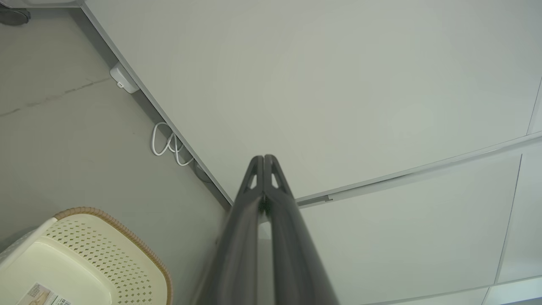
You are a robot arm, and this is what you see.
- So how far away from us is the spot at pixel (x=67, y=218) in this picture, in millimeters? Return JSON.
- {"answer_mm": 321}
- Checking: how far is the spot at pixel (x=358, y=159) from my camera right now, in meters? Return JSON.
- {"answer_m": 0.790}
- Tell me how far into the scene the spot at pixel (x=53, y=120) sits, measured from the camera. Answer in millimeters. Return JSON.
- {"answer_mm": 456}
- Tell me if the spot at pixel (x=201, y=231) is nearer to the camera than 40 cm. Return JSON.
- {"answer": false}
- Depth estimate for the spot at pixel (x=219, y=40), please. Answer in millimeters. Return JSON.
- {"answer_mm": 581}
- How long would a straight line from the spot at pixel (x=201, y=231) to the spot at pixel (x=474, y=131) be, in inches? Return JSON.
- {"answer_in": 42.0}
